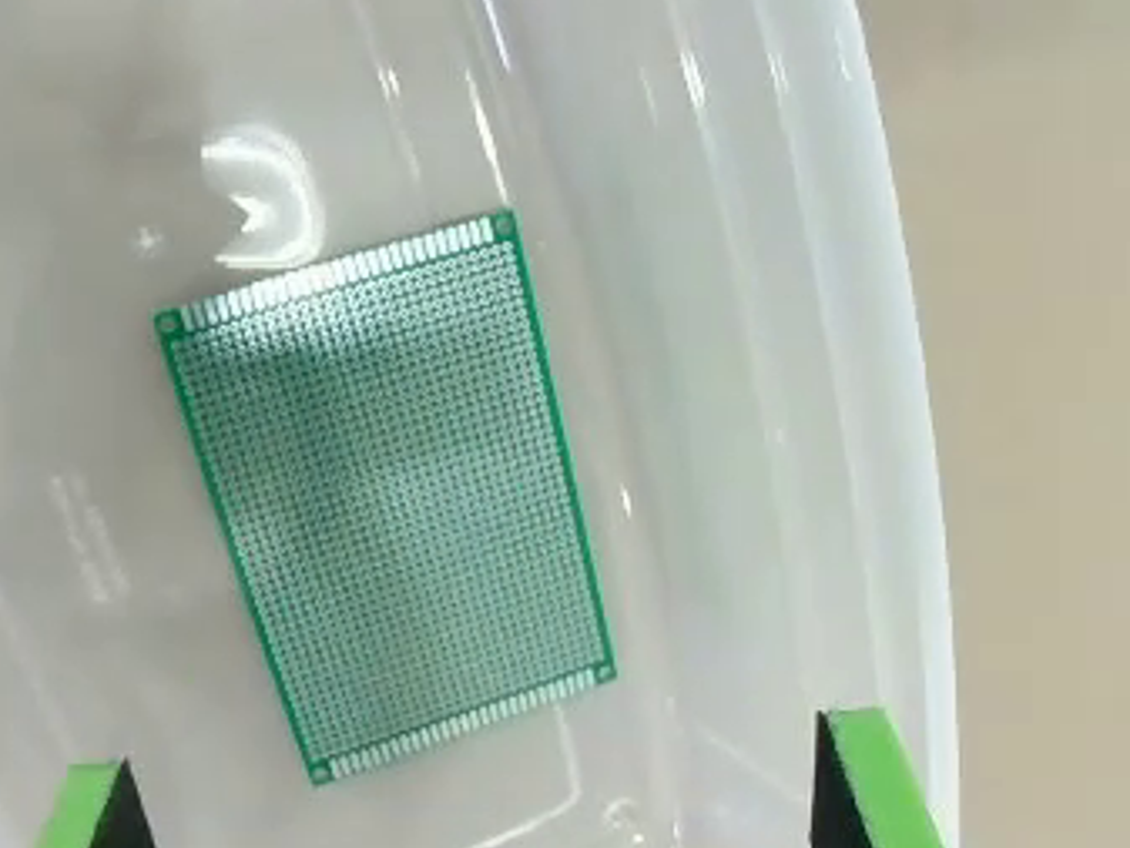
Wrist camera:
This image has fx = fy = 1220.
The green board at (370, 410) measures 3.1 in across.
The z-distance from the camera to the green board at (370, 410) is 10.5 in.
